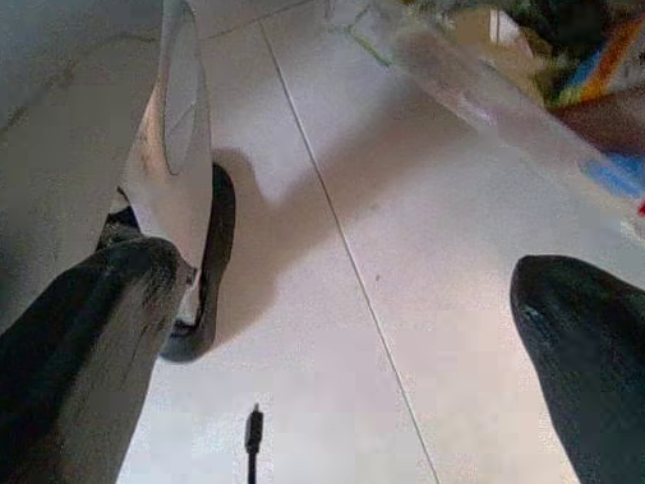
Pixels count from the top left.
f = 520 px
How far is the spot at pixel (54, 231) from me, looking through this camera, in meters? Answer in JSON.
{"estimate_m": 0.105}

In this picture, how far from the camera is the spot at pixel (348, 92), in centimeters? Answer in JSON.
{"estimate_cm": 54.2}

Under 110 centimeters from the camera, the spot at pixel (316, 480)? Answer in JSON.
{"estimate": true}

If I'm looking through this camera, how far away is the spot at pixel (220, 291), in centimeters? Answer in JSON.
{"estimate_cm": 54.3}

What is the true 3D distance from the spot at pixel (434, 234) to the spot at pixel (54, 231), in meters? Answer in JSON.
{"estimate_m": 0.474}

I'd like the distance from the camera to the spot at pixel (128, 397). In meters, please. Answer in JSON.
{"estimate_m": 0.080}

